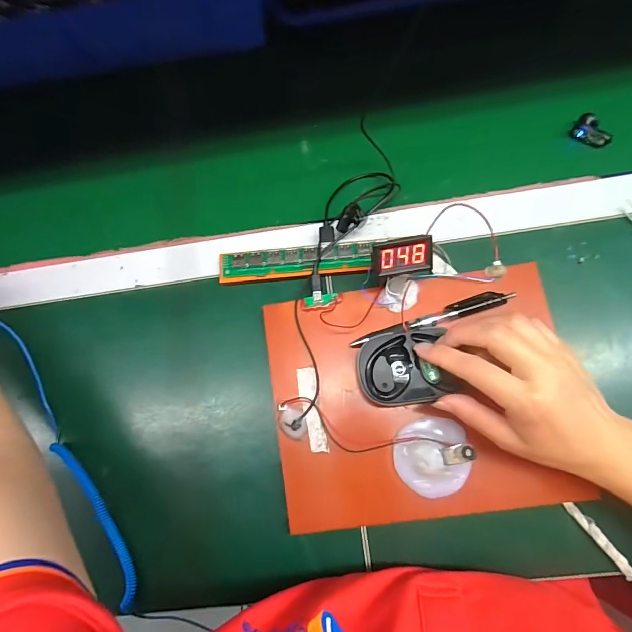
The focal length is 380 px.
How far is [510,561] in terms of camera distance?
0.309 metres

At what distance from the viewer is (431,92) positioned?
511mm

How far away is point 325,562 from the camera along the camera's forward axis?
316 mm

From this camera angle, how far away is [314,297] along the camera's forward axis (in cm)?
35.3

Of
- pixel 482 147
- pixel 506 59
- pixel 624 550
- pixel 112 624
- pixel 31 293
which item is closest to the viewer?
pixel 112 624

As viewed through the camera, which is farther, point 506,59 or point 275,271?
point 506,59

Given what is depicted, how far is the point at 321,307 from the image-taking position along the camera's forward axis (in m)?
0.352

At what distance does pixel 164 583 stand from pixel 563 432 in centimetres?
33.8

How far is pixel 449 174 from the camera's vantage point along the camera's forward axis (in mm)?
569

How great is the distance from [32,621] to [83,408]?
0.201 m

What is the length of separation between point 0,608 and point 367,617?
20.7 cm

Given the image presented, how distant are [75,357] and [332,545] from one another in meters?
0.300

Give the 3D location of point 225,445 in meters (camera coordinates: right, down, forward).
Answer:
(-0.085, 0.122, 0.341)

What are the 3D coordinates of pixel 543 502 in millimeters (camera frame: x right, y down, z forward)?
(188, 156, 312)

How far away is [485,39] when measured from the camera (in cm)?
47.3

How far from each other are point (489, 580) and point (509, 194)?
33.7 centimetres

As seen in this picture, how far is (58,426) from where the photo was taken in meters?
0.350

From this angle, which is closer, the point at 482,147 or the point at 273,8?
the point at 273,8

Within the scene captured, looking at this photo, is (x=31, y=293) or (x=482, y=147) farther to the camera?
(x=482, y=147)

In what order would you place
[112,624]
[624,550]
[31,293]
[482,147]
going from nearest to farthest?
[112,624] < [624,550] < [31,293] < [482,147]

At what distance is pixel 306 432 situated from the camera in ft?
1.066

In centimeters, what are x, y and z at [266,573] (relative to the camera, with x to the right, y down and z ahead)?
(-4.4, 22.6, 31.6)

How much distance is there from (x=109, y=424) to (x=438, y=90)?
559mm
